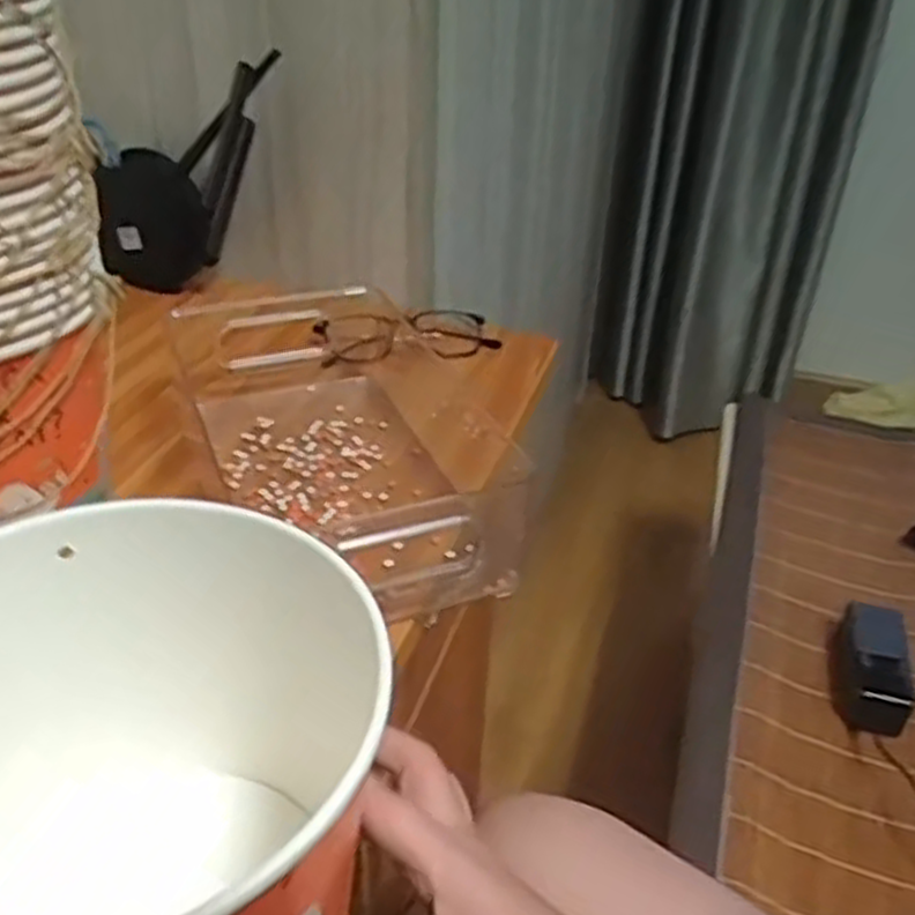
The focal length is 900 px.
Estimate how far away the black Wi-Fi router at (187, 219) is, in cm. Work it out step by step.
Opposite edges: (240, 60), (171, 293)
Actual size ≈ 19.9 cm
Size in the image = √((240 − 171)² + (293 − 60)²) = 243 px
Depth = focal length × actual size ÷ size in the image = 900 × 19.9 ÷ 243 = 73.7 cm
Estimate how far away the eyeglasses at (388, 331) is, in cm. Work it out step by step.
Opposite edges: (323, 351), (501, 341)
Actual size ≈ 14.0 cm
Size in the image = √((501 − 323)² + (351 − 341)²) = 178 px
Depth = focal length × actual size ÷ size in the image = 900 × 14.0 ÷ 178 = 70.8 cm
